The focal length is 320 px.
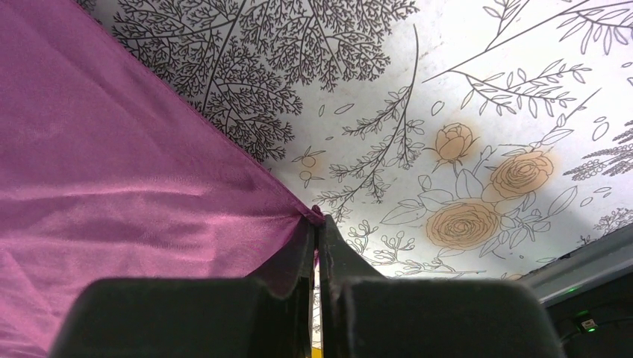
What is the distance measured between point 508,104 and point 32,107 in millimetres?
212

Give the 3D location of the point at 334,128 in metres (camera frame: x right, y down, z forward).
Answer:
(0.007, -0.024, 0.146)

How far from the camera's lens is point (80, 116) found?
149mm

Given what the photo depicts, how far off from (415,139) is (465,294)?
0.399 ft

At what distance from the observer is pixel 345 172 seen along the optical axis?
162 millimetres

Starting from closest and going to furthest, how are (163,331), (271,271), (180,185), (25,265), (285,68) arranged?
1. (163,331)
2. (271,271)
3. (285,68)
4. (180,185)
5. (25,265)

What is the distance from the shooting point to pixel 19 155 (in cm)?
16.4

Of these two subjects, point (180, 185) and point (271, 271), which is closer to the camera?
point (271, 271)

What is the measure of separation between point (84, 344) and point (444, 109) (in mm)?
138

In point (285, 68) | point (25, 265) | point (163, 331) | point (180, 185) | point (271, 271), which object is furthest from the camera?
point (25, 265)

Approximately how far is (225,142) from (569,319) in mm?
240

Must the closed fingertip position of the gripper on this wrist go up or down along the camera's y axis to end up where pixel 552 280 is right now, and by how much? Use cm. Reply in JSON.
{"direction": "down", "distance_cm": 4.5}

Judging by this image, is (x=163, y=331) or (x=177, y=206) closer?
(x=163, y=331)

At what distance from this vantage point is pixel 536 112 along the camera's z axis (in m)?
0.13

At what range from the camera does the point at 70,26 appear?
12.4 cm

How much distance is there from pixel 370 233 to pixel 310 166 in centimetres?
5.7

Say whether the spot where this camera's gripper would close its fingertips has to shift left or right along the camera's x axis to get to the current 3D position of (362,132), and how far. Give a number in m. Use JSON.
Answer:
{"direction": "right", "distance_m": 0.020}

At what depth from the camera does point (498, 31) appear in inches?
4.54

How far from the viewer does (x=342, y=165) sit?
0.16 metres

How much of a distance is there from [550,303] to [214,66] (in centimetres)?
25.2

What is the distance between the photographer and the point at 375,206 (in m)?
0.17

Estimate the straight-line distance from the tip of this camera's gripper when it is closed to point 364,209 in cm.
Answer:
3.7

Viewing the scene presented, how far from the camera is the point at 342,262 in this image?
0.293 feet

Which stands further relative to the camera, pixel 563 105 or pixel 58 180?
pixel 58 180

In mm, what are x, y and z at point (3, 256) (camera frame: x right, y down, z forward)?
(-211, 49, 213)

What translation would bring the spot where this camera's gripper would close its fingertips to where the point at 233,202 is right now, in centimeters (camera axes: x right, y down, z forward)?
(-4.4, -0.8, 1.8)

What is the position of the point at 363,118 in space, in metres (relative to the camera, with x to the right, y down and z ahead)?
(0.019, -0.028, 0.142)
